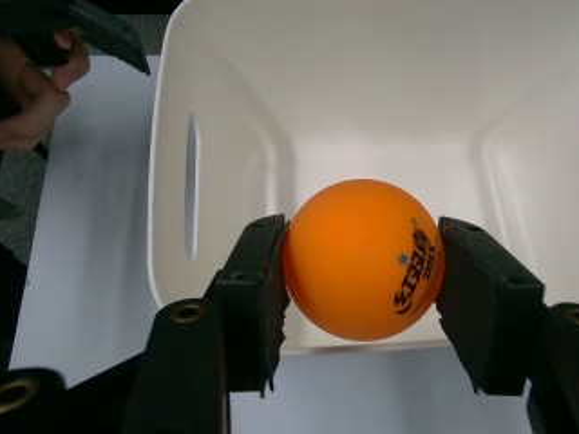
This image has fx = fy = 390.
is pixel x=368, y=103 further away than 0.65 metres from cam
a: No
b: Yes
a
depth of pixel x=257, y=20 relative to pixel x=165, y=100, how much more
a: 0.038 metres
b: 0.015 metres
c: 0.024 metres
a
In this photo, does pixel x=154, y=179 lie less than 0.07 metres from the point the shot was taken from?
a: No
b: Yes
a
